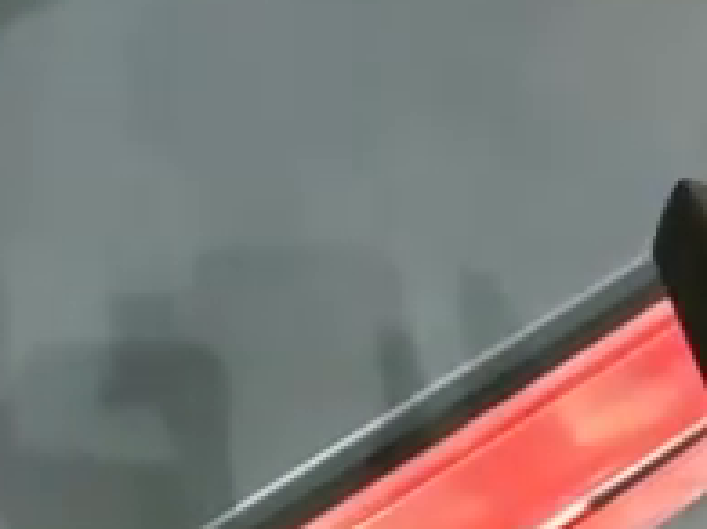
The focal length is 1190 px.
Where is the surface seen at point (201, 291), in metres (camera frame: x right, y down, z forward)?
(-0.034, 0.006, 0.256)

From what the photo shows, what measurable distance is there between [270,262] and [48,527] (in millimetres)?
74

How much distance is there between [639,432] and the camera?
276mm

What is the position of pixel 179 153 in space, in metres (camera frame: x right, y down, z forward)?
(-0.041, -0.026, 0.273)

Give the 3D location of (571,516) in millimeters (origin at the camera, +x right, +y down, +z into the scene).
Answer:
(46, 56, 277)

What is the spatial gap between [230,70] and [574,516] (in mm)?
129

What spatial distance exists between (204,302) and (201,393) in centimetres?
2.1

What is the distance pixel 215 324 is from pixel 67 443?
0.041 meters

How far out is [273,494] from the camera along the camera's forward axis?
0.776 feet

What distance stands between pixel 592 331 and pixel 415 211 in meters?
0.045

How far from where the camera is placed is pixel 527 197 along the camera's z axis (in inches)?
10.76

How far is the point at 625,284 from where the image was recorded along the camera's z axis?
26.5 centimetres

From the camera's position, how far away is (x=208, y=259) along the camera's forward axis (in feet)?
0.854

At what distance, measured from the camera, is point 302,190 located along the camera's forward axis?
0.270 metres

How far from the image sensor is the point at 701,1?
30.2 centimetres

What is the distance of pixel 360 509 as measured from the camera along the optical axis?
0.239 meters

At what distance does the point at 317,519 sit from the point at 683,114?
126 millimetres

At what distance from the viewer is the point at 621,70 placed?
29.1 cm
